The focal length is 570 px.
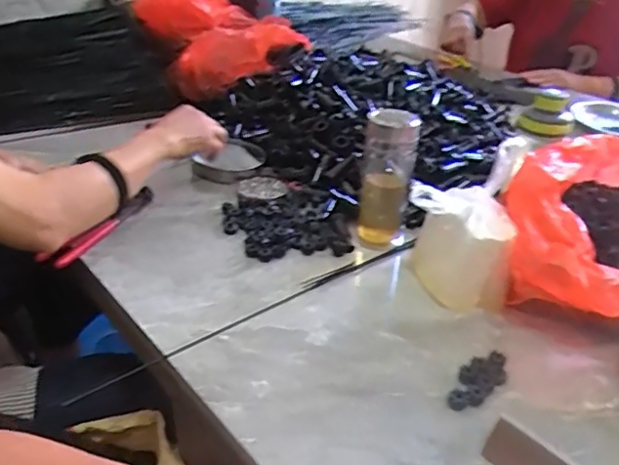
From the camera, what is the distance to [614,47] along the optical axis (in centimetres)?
147.1

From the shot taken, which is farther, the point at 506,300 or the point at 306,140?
the point at 306,140

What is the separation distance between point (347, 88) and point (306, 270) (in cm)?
45.7

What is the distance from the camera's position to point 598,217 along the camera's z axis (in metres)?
0.70

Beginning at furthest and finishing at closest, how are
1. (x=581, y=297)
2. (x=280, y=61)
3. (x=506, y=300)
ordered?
(x=280, y=61) > (x=506, y=300) > (x=581, y=297)

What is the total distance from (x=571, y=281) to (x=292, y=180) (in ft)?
1.54

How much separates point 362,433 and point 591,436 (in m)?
0.21

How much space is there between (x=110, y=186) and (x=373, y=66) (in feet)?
2.18

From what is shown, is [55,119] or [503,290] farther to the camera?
[55,119]

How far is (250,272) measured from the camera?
0.71m

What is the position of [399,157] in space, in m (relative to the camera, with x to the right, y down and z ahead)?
(0.116, -0.096, 0.728)

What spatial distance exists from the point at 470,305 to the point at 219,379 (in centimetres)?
30.2

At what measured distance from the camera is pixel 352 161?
2.866 feet

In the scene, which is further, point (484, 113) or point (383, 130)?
point (484, 113)

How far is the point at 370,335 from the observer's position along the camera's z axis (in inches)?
24.28

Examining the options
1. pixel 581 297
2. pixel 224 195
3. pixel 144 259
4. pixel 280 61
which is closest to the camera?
pixel 581 297

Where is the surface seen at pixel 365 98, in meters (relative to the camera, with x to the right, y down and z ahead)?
(0.103, -0.246, 1.044)

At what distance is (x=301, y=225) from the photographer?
0.79 meters

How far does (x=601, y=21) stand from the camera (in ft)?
4.88

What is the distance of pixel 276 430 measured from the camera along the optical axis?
1.663 ft

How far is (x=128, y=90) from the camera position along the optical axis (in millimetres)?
1083

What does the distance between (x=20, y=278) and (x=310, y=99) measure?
1.977 feet

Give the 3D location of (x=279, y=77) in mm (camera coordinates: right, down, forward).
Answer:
(-59, -307, 1130)
